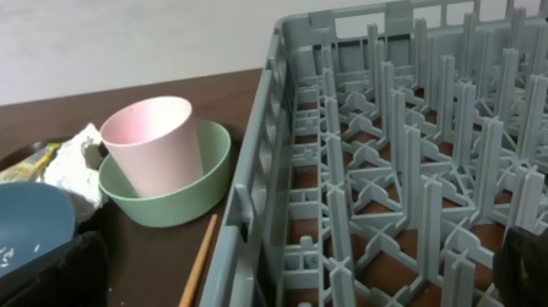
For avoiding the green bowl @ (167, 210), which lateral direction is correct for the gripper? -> right
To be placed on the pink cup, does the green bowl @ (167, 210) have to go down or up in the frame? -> up
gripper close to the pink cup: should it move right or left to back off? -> right
